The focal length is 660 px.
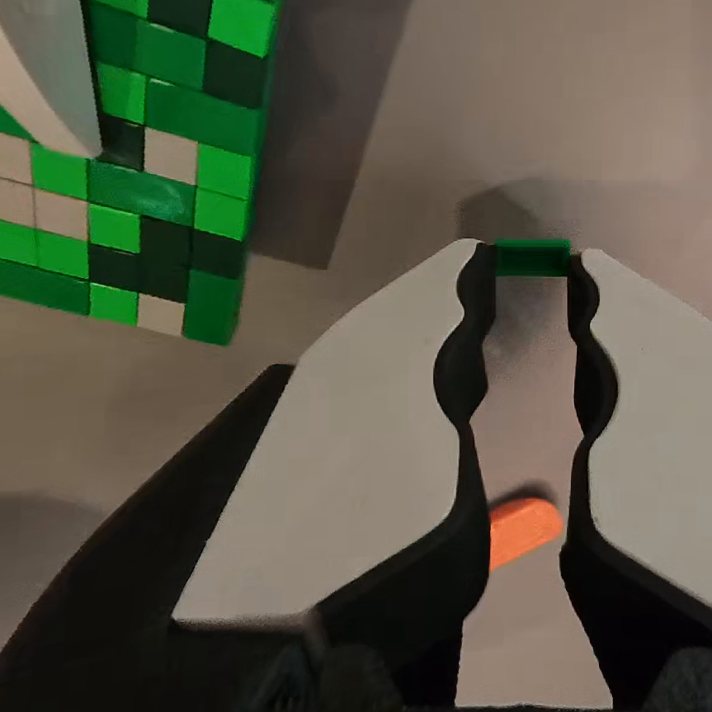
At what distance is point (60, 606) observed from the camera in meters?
0.07

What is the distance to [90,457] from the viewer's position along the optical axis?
192mm

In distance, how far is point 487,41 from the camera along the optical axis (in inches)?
5.20

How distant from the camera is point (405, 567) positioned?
70 millimetres

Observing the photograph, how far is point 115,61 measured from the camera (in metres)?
0.10

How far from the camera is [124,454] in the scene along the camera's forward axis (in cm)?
19.0

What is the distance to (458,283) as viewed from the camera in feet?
0.36
